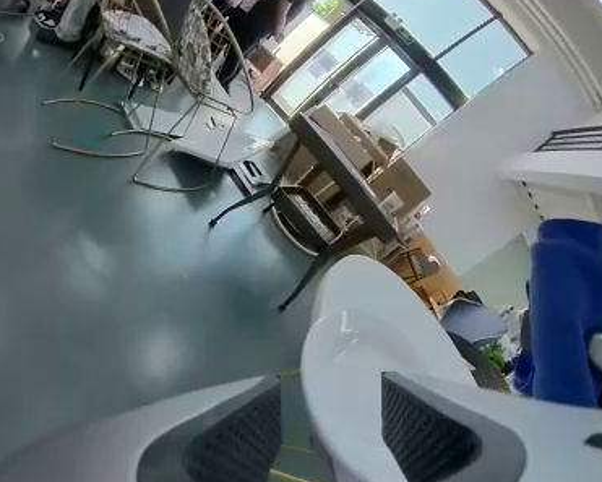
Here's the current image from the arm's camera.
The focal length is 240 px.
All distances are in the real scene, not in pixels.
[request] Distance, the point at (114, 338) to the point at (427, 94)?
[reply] Estimated: 477.8 cm.
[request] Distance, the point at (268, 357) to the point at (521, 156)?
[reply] Estimated: 438.8 cm.
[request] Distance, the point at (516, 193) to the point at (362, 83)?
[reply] Estimated: 325.8 cm.
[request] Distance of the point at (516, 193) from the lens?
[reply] Approximately 321.6 cm.
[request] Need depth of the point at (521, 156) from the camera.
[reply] Roughly 283.8 cm from the viewpoint.
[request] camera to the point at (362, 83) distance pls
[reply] 380.2 cm.
